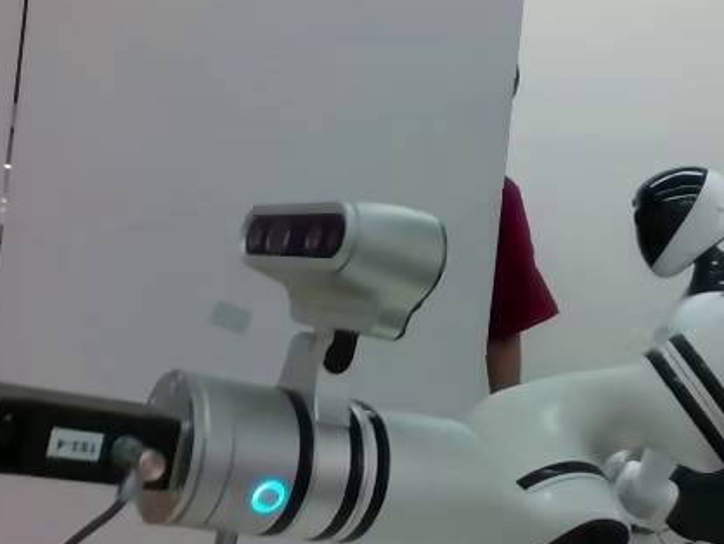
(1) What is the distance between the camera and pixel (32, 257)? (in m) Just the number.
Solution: 0.848
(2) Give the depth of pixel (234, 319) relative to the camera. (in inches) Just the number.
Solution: 32.9
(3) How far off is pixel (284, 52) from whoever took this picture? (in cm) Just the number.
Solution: 86.1
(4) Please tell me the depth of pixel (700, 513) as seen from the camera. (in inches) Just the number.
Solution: 78.5
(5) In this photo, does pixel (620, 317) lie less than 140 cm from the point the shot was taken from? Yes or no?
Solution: no
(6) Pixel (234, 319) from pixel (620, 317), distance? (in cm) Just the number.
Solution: 164.1
